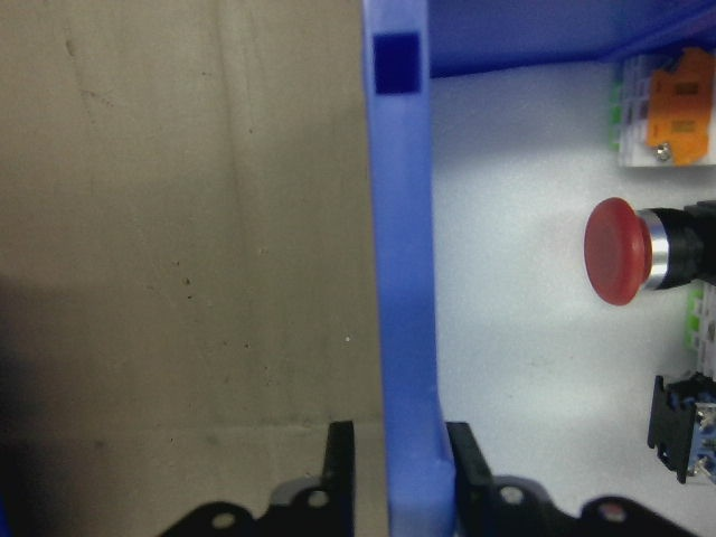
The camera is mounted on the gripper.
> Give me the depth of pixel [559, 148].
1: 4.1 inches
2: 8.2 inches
2
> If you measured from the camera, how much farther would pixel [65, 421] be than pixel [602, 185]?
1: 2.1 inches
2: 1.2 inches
1
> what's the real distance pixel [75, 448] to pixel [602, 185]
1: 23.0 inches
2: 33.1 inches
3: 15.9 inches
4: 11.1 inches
4
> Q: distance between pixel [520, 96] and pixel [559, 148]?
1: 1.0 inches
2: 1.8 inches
1
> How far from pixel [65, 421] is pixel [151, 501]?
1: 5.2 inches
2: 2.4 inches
2
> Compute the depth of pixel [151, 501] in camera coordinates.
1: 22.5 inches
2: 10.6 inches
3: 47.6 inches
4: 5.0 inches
2
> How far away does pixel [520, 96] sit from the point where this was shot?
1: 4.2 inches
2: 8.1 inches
2
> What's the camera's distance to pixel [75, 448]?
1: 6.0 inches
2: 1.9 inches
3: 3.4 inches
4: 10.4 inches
4
